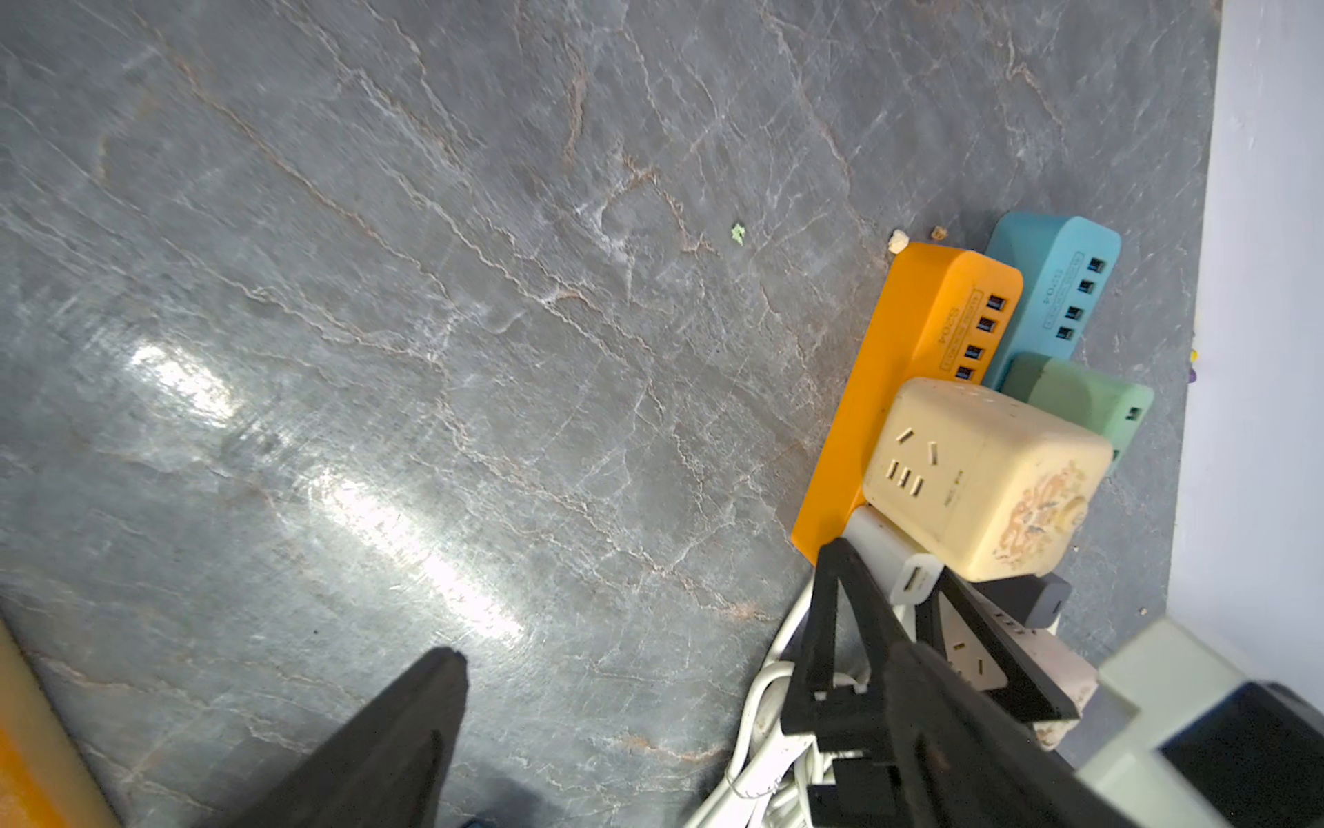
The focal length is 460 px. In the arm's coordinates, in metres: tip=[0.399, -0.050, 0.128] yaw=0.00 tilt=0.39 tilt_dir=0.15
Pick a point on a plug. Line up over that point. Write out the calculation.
Plug: at (894, 560)
Where the gripper would land: (562, 429)
Error right in the image: about 0.124 m
Error up in the image: about -0.051 m
Image right, in the arm's axes = (cos(yaw), sin(yaw)) = (cos(0.00), sin(0.00)) = (1.000, 0.000)
Image up, in the arm's axes = (-sin(yaw), cos(yaw)) = (0.000, 1.000)
Move = error right * image right + error up * image up = 0.124 * (1.000, 0.000) + (-0.051) * (0.000, 1.000) = (0.124, -0.051) m
New position = tip + move = (0.399, -0.050) + (0.124, -0.051) = (0.523, -0.101) m
Distance to move = sqrt(0.124^2 + (-0.051)^2) = 0.134 m
Lined up before the move (within 0.02 m)? 0.134 >= 0.02, so no
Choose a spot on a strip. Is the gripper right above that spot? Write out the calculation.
Strip: at (925, 336)
Where the gripper would land: (562, 429)
Error right in the image: about 0.151 m
Error up in the image: about 0.031 m
Image right, in the arm's axes = (cos(yaw), sin(yaw)) = (cos(0.00), sin(0.00)) = (1.000, 0.000)
Image up, in the arm's axes = (-sin(yaw), cos(yaw)) = (0.000, 1.000)
Move = error right * image right + error up * image up = 0.151 * (1.000, 0.000) + 0.031 * (0.000, 1.000) = (0.151, 0.031) m
New position = tip + move = (0.399, -0.050) + (0.151, 0.031) = (0.550, -0.019) m
Distance to move = sqrt(0.151^2 + 0.031^2) = 0.154 m
Lined up (within 0.02 m)? 0.154 >= 0.02, so no
